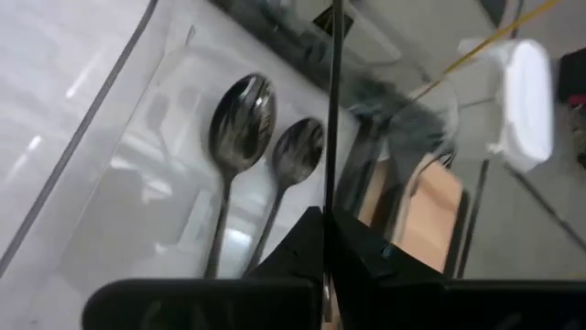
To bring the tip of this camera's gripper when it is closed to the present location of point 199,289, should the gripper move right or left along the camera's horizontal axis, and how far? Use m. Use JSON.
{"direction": "left", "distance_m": 0.022}

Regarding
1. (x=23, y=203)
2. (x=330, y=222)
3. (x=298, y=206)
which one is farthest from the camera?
(x=298, y=206)

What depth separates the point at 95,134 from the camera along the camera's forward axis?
0.550 feet

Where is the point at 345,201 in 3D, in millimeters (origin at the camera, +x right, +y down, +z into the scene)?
(43, 29, 248)

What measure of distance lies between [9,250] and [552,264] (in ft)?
11.416

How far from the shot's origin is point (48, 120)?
157mm

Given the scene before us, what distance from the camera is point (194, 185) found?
0.195 m

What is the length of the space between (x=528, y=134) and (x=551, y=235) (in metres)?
2.163

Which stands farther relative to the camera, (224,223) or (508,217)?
(508,217)

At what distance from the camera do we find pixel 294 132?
0.719 feet

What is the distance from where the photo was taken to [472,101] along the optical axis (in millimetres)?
1181

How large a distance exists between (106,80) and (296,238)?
0.527 feet

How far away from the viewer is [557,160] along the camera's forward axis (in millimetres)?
2706

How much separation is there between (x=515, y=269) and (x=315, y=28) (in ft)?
8.773

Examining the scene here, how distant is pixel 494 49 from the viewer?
1.074 m

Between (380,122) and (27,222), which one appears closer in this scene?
(27,222)

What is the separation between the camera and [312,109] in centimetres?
24.5

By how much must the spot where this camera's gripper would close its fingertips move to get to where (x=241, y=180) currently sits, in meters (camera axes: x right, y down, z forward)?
(-0.049, -0.009, 0.103)

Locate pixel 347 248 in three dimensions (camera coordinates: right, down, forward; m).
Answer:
(0.013, 0.021, 0.075)

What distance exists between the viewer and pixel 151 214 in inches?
7.12

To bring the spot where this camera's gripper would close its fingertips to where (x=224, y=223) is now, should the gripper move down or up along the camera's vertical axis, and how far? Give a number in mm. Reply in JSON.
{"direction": "down", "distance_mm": 21}

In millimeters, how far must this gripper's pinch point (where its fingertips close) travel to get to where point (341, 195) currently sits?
145

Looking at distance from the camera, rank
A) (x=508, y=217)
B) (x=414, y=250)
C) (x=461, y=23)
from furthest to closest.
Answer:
(x=508, y=217) → (x=461, y=23) → (x=414, y=250)

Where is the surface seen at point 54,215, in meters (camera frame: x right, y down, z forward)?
(-0.128, 0.027, 0.156)

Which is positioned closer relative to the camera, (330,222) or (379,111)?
(330,222)

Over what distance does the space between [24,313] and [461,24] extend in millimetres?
2189

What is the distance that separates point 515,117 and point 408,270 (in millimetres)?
1259
